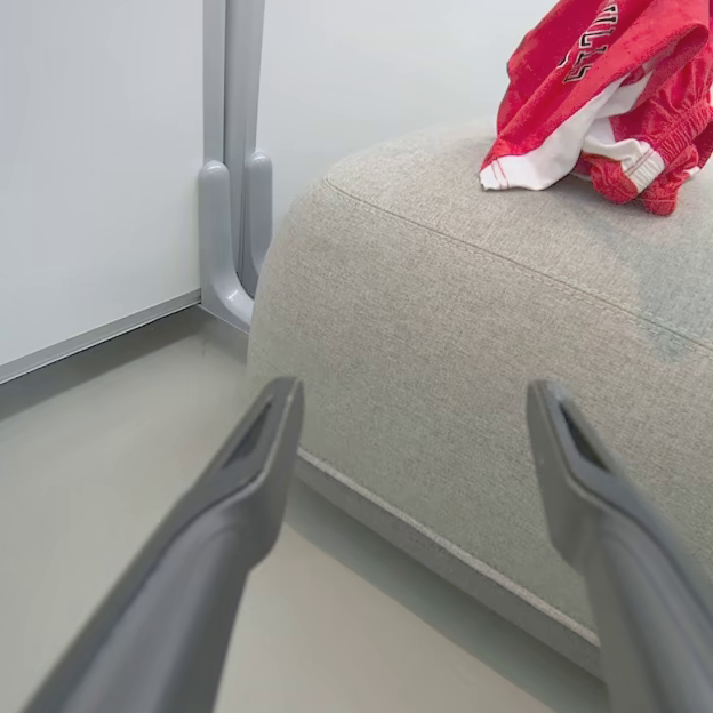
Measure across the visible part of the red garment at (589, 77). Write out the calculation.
Real size ≈ 13.8 cm
Edge pixels: (508, 66), (710, 95)
Size in the image = √((710 - 508)² + (95 - 66)²) = 204 px
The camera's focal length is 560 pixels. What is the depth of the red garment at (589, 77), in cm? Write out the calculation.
Distance from the camera = focal length × real size / size in the image = 560 × 13.8 / 204 = 37.9 cm
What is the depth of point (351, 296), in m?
0.381
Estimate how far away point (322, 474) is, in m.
0.470
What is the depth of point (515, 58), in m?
0.409
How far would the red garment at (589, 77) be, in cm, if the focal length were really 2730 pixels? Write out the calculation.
Distance from the camera = focal length × real size / size in the image = 2730 × 13.8 / 204 = 184.7 cm
